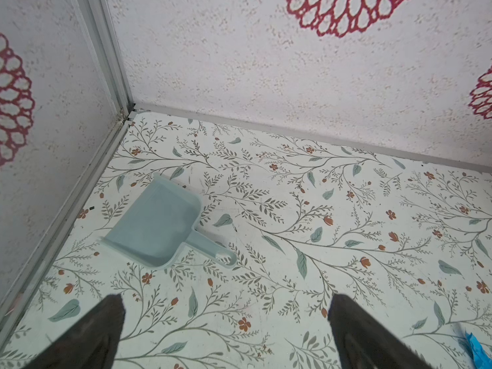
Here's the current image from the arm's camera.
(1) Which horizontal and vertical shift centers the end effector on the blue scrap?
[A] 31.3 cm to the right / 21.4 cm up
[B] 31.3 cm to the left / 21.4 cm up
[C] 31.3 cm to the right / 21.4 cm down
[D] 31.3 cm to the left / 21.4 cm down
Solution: C
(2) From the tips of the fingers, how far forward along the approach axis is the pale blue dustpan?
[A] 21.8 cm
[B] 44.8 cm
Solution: A
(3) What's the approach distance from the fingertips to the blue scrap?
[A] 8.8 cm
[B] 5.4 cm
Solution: A
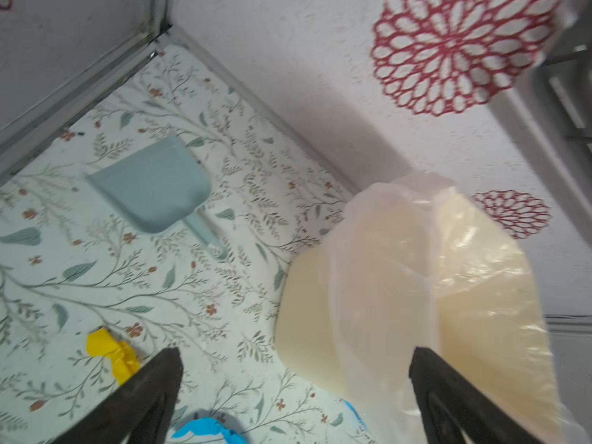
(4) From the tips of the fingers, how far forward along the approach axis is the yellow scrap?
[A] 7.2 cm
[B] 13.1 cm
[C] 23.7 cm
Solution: B
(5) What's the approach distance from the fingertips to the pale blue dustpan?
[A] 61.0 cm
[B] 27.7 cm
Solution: B
